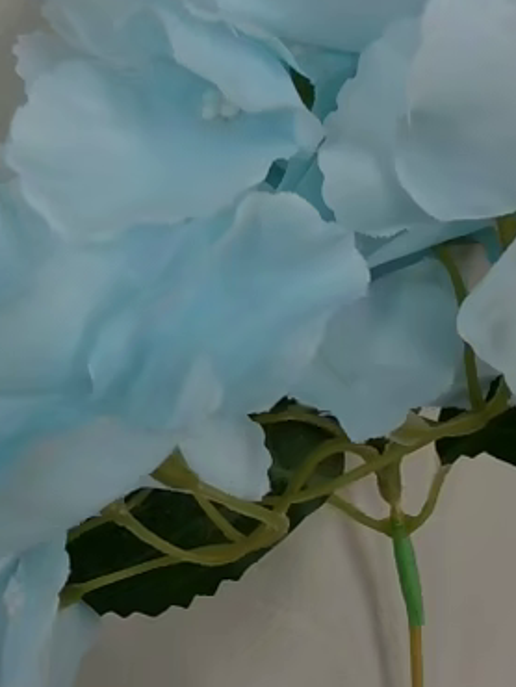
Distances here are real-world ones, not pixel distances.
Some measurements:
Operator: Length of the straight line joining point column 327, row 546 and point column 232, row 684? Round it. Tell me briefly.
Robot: Estimated: 2 inches.
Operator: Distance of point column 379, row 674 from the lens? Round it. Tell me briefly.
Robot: 8 inches from the camera.
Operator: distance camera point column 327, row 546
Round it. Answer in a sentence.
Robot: It's 7 inches away.
